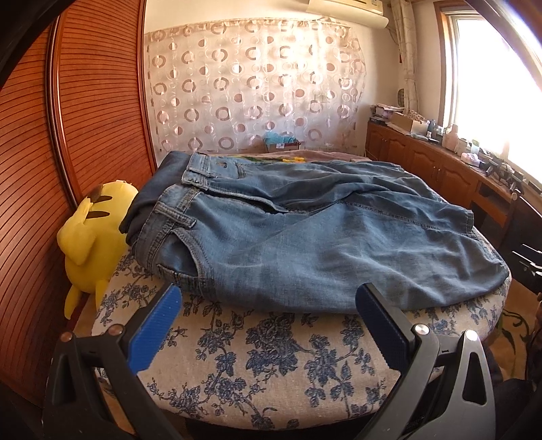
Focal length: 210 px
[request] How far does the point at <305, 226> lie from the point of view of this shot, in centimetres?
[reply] roughly 27.5 cm
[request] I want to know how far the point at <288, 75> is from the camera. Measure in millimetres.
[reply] roughly 1662 mm
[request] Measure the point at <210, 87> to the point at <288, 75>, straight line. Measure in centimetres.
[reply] roughly 77.0 cm
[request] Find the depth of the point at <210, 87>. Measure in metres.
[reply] roughly 1.651 m
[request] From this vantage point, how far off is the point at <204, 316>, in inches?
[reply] roughly 7.4 in
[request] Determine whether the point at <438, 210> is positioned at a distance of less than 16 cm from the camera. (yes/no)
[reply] no
